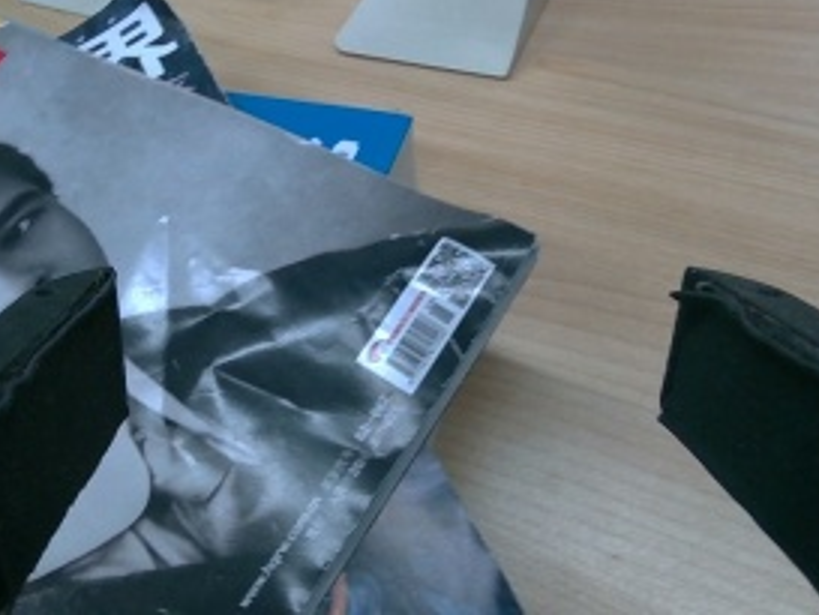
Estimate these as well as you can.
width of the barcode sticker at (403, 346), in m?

0.014 metres

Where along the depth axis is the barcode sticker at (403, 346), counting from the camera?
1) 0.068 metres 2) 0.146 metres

2

